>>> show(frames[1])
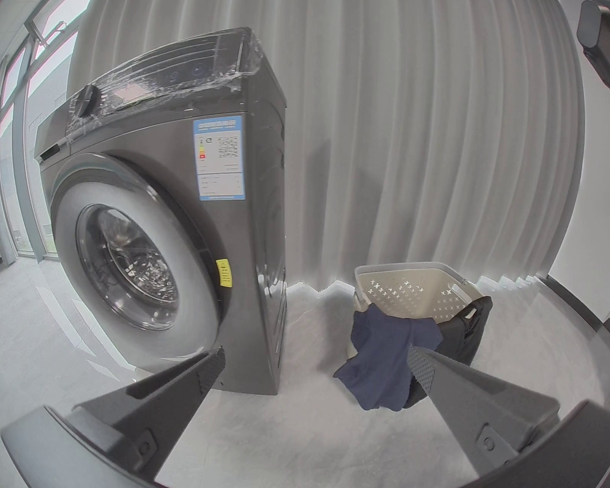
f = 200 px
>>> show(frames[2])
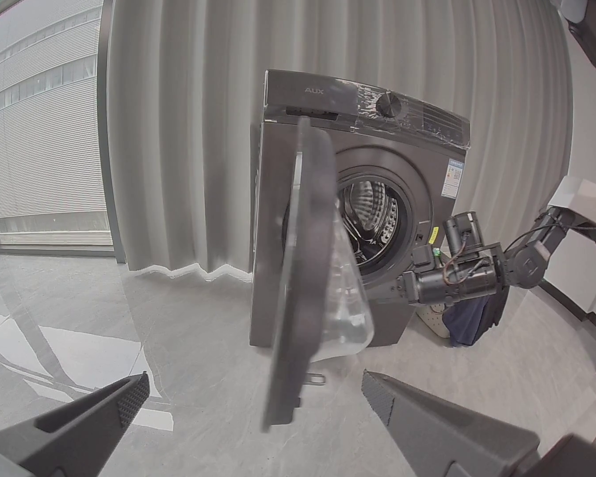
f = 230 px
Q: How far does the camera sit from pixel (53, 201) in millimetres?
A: 970 mm
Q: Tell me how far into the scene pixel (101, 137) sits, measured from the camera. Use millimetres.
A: 860 mm
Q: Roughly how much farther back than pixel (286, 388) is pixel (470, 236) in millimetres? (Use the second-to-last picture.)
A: 309 mm
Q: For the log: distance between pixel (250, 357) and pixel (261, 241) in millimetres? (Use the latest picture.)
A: 429 mm
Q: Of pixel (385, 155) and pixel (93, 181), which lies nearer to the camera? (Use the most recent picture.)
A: pixel (385, 155)
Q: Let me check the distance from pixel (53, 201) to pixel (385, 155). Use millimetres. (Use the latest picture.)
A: 1827 mm
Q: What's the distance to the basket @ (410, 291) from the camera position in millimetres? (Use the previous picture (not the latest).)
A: 666 mm
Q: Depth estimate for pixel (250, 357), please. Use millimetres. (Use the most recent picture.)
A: 728 mm
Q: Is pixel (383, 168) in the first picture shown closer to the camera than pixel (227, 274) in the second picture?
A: yes
